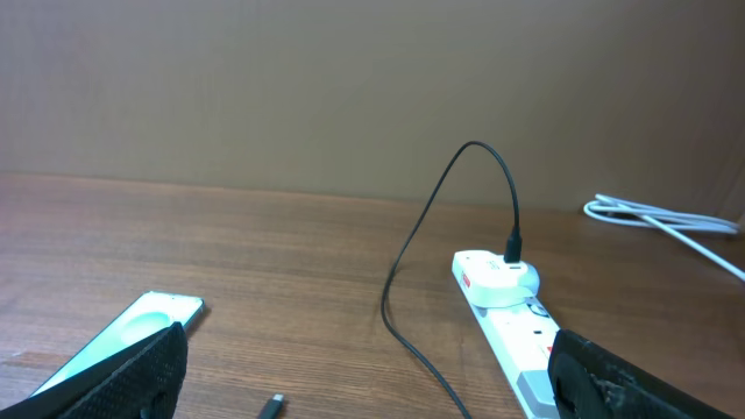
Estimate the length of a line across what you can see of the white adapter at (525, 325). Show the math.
Real size ~ 6.3 cm
Edge pixels: (490, 343), (548, 314)
Apparent size = sqrt((548 - 490)**2 + (343 - 314)**2) = 65 px
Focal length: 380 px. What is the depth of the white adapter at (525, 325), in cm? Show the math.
Distance from the camera = focal length * real size / apparent size = 380 * 6.3 / 65 = 36.8 cm
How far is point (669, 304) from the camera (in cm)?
42.2
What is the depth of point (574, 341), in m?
0.085
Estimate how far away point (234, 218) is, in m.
0.558
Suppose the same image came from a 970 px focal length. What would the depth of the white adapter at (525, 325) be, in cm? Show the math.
Distance from the camera = focal length * real size / apparent size = 970 * 6.3 / 65 = 94.0 cm
